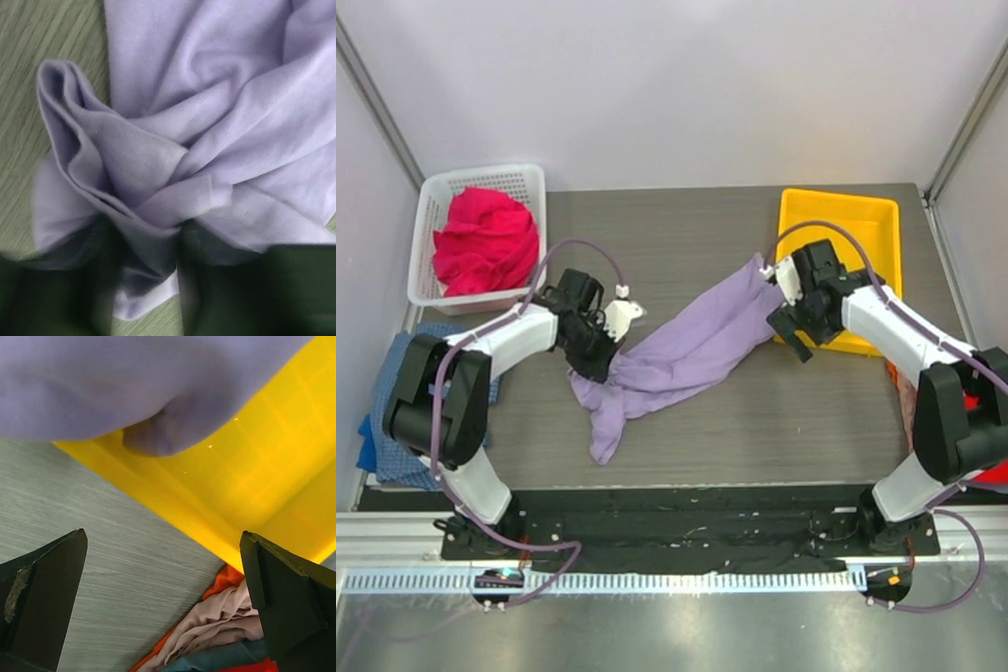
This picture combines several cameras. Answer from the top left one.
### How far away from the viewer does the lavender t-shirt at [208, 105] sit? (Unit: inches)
5.0

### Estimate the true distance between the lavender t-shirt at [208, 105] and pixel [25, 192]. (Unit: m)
0.104

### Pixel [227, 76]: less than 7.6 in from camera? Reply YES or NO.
YES

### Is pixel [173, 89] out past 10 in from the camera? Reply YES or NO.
NO

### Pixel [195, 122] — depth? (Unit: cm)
12.7

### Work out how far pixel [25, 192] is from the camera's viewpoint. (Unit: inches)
5.6

